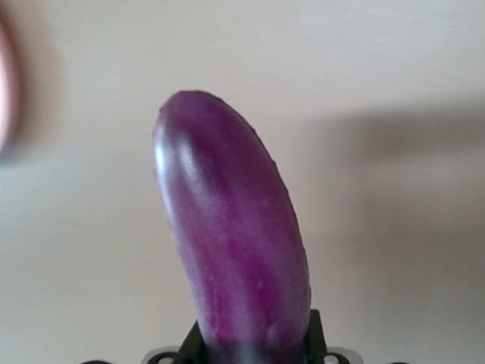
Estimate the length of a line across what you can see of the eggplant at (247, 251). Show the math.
Real size ≈ 3.9 cm
Opposite edges: (183, 265), (300, 240)
Size in pixels = √((300 − 183)² + (265 − 240)²) = 120 px
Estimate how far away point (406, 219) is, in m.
0.251
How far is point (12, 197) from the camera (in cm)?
37.0
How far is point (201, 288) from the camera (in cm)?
12.3
